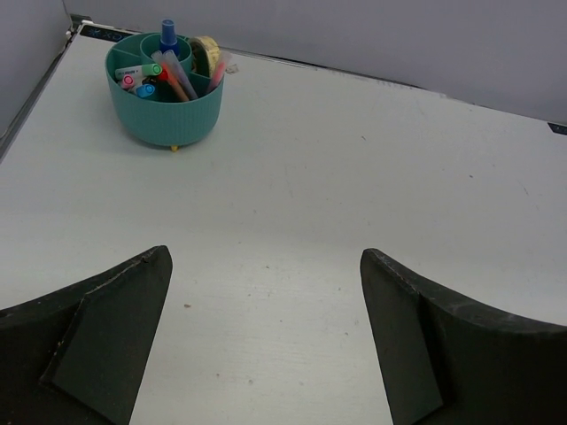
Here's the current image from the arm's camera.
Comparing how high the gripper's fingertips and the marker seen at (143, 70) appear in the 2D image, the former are lower.
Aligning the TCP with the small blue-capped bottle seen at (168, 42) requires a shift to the left.
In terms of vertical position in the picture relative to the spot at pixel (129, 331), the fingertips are further up.
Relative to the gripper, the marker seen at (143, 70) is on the left.
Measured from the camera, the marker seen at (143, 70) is 15.8 inches away.
